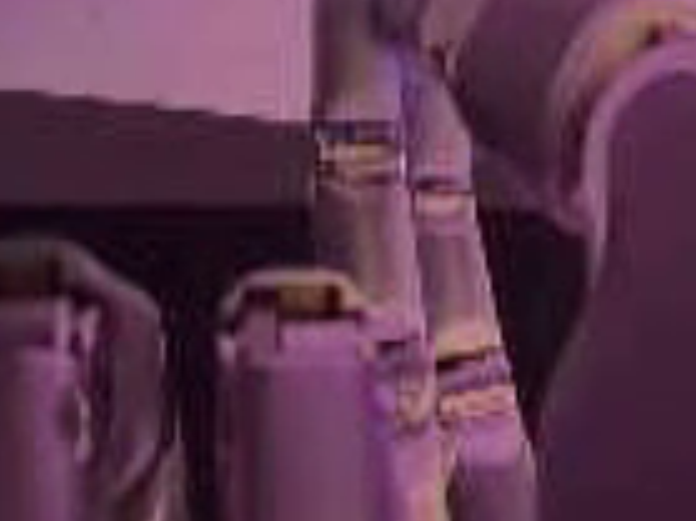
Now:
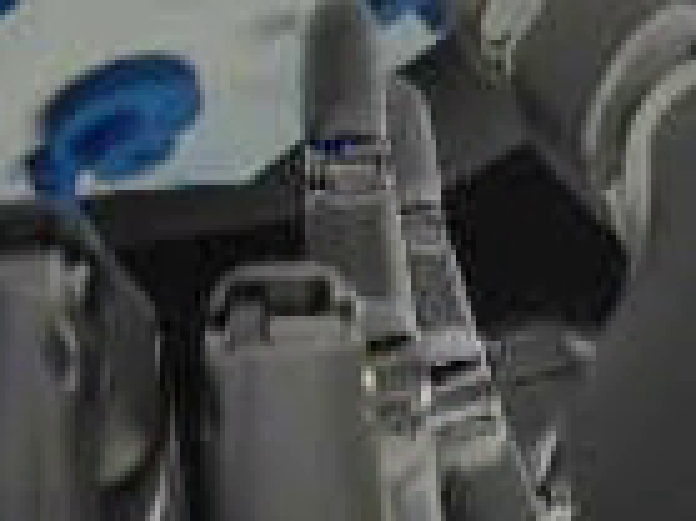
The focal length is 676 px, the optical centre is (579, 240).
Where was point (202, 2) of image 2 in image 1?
out of view
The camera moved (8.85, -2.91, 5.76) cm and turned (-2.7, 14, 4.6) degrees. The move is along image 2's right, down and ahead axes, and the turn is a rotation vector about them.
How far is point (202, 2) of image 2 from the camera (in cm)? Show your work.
Same point in image 1: out of view, so can't triangulate
Depth by eye ≈ 19.8 cm
